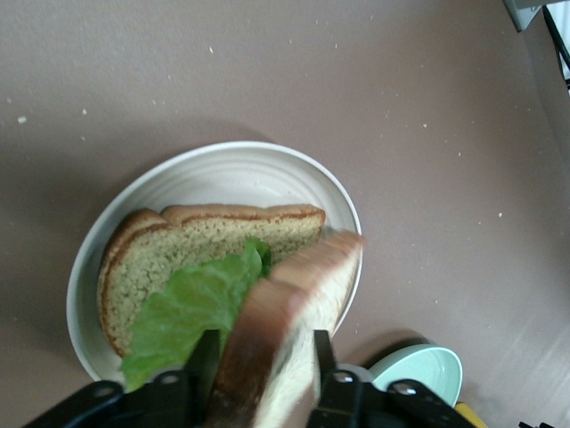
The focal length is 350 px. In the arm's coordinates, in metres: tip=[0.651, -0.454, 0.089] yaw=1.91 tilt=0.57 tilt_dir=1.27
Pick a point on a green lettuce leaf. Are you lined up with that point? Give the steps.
Green lettuce leaf: pixel (191, 308)
Where the gripper would land: (266, 348)
Error right in the picture ≈ -0.026 m
Error up in the picture ≈ 0.013 m
Picture right, in the arm's axes = (cos(yaw), sin(yaw)) = (cos(1.91), sin(1.91)) = (-0.333, 0.943)
Picture up, in the arm's axes = (-sin(yaw), cos(yaw)) = (-0.943, -0.333)
Move = error right · picture right + error up · picture up = -0.026 · (-0.333, 0.943) + 0.013 · (-0.943, -0.333) = (-0.004, -0.029) m
New position = tip + move = (0.651, -0.454) + (-0.004, -0.029) = (0.647, -0.483) m
Distance to move = √((-0.004)² + (-0.029)²) = 0.029 m
Lined up (within 0.02 m)? 0.029 ≥ 0.02, so no
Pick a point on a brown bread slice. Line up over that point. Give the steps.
Brown bread slice: pixel (179, 251)
Where the gripper would land: (266, 348)
Error right in the picture ≈ -0.023 m
Error up in the picture ≈ 0.028 m
Picture right, in the arm's axes = (cos(yaw), sin(yaw)) = (cos(1.91), sin(1.91)) = (-0.333, 0.943)
Picture up, in the arm's axes = (-sin(yaw), cos(yaw)) = (-0.943, -0.333)
Move = error right · picture right + error up · picture up = -0.023 · (-0.333, 0.943) + 0.028 · (-0.943, -0.333) = (-0.019, -0.031) m
New position = tip + move = (0.651, -0.454) + (-0.019, -0.031) = (0.632, -0.485) m
Distance to move = √((-0.019)² + (-0.031)²) = 0.036 m
Lined up before the move (within 0.02 m)? 0.036 ≥ 0.02, so no
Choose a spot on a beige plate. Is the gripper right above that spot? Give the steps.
Beige plate: pixel (223, 174)
Where the gripper would land: (266, 348)
Error right in the picture ≈ 0.013 m, after correcting for the viewing angle (in raw pixels, the point is left of the landing spot)
Error up in the picture ≈ 0.063 m
Picture right, in the arm's axes = (cos(yaw), sin(yaw)) = (cos(1.91), sin(1.91)) = (-0.333, 0.943)
Picture up, in the arm's axes = (-sin(yaw), cos(yaw)) = (-0.943, -0.333)
Move = error right · picture right + error up · picture up = 0.013 · (-0.333, 0.943) + 0.063 · (-0.943, -0.333) = (-0.064, -0.009) m
New position = tip + move = (0.651, -0.454) + (-0.064, -0.009) = (0.587, -0.463) m
Distance to move = √((-0.064)² + (-0.009)²) = 0.065 m
Lined up (within 0.02 m)? 0.065 ≥ 0.02, so no
